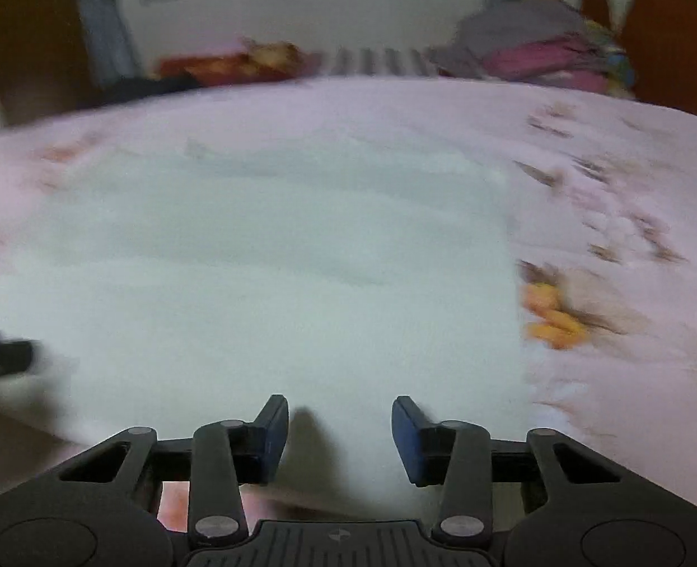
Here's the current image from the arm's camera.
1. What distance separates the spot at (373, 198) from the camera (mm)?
The camera is 290 mm from the spot at (373, 198).
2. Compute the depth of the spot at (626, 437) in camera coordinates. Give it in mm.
That's 158 mm.
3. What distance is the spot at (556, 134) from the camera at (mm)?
Estimated at 381 mm.
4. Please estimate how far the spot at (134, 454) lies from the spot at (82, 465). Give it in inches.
Approximately 0.5 in.
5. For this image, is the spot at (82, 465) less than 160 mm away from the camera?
Yes.
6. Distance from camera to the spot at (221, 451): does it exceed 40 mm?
Yes.
